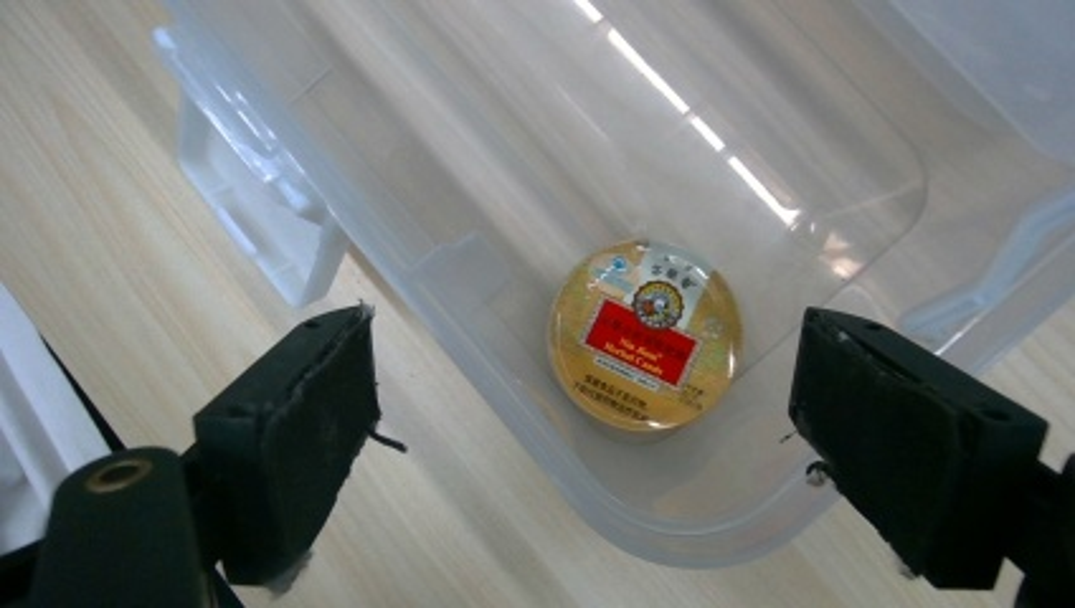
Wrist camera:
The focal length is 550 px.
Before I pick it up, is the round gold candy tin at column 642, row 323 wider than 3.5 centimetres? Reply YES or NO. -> YES
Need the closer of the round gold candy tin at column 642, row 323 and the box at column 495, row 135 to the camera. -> the round gold candy tin
